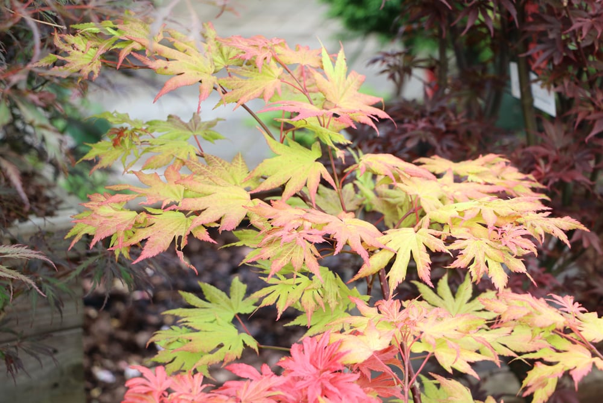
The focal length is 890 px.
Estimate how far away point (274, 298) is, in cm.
60.8
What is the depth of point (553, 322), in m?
0.586
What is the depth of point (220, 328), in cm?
66.3
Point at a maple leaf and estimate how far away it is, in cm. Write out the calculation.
Position in the image: (336, 96)
Endpoints: (263, 109), (382, 99)
Size in the image = √((382 - 263)² + (109 - 99)²) = 119 px
True size ≈ 8.5 cm
Depth = focal length × true size / size in the image = 890 × 8.5 / 119 = 63.6 cm
